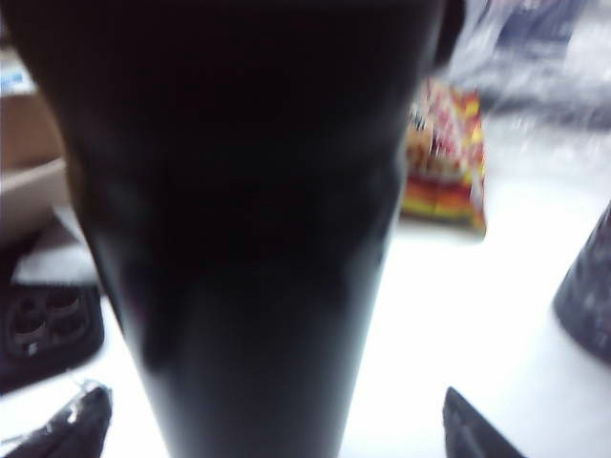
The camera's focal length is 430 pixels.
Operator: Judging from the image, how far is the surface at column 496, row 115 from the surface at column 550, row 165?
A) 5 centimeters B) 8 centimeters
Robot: B
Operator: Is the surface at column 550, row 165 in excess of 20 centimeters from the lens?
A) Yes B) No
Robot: A
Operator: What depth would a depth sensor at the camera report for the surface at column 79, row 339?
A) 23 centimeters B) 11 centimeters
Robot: A
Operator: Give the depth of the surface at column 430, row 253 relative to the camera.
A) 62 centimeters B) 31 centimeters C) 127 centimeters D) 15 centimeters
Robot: B
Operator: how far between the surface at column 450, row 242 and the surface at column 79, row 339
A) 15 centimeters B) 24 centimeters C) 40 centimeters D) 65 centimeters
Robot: B
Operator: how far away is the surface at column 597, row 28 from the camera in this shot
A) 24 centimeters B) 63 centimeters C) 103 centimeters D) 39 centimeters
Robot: D
